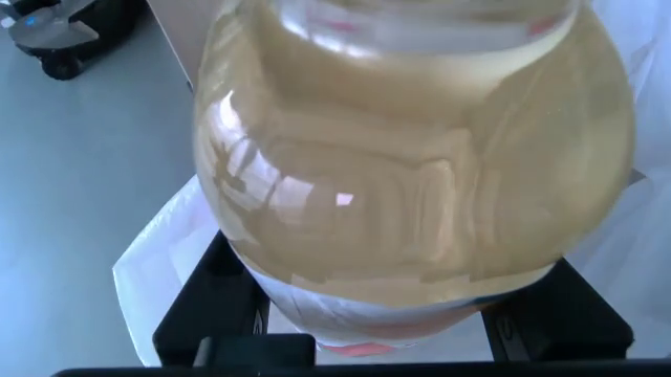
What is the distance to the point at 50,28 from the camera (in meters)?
1.23

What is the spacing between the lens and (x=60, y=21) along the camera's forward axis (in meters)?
1.24

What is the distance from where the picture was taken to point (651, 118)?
8.82 inches

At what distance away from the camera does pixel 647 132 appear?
0.23 metres

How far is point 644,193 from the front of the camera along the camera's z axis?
21.3 cm

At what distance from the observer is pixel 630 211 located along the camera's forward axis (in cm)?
21.0

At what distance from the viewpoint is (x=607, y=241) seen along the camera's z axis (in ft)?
0.67

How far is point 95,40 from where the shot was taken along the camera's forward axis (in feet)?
4.55

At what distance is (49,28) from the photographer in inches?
48.46
